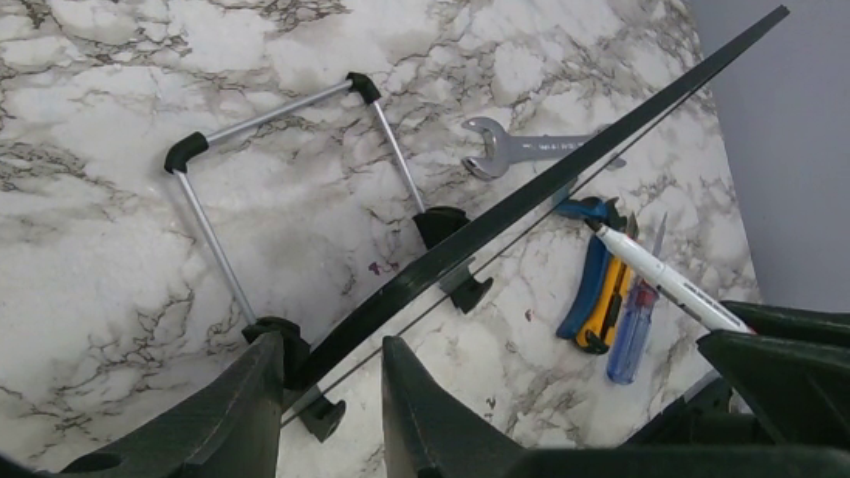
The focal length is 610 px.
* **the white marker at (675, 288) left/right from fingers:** right by 12.4 cm
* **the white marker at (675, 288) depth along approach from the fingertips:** 5.8 cm
